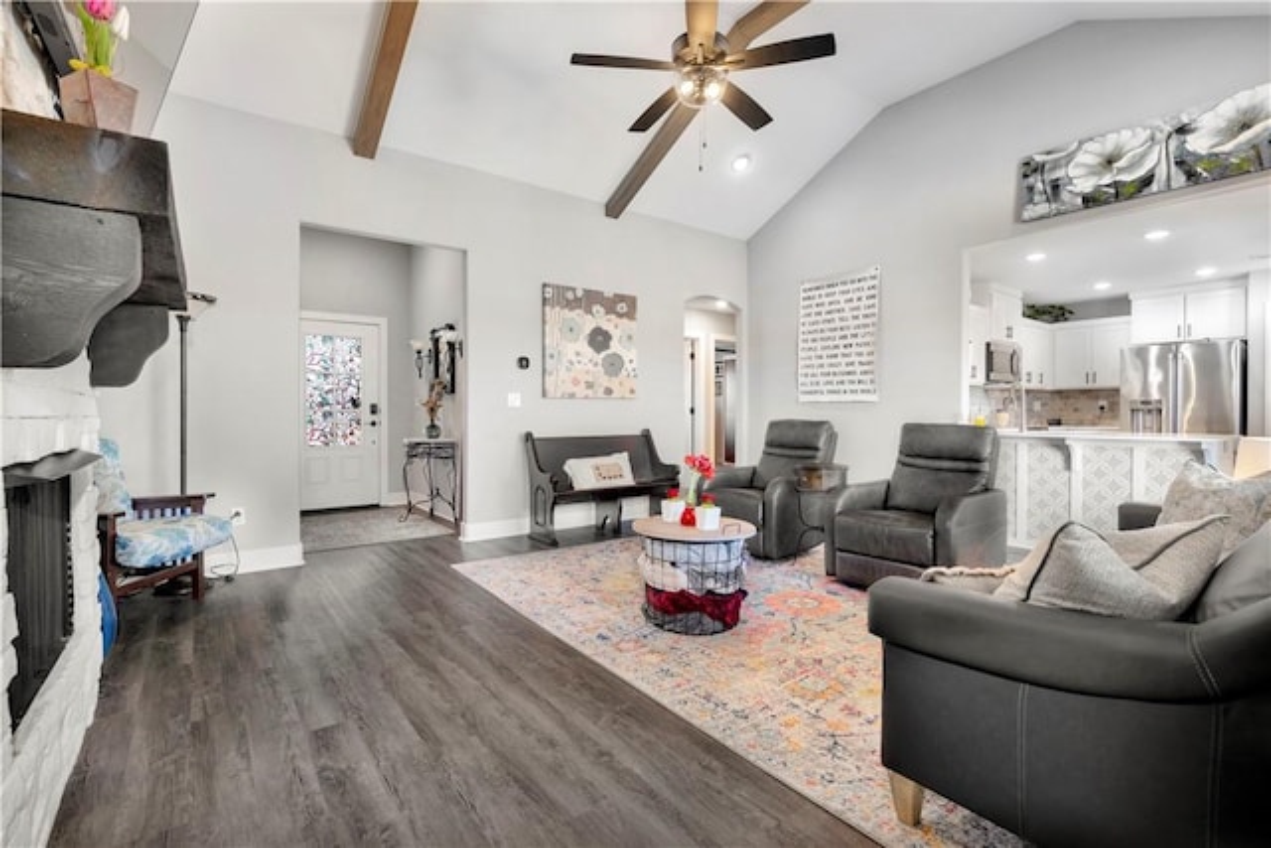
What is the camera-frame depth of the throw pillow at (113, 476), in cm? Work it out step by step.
Edges: (108, 438), (115, 514)
Real span parallel to the image plane ≈ 37.9 cm
Apparent span = sqrt((115 - 108)^2 + (514 - 438)^2) = 76 px
Focal length ≈ 580 px
Depth = focal length * real span / apparent span = 580 * 37.9 / 76 = 289.2 cm
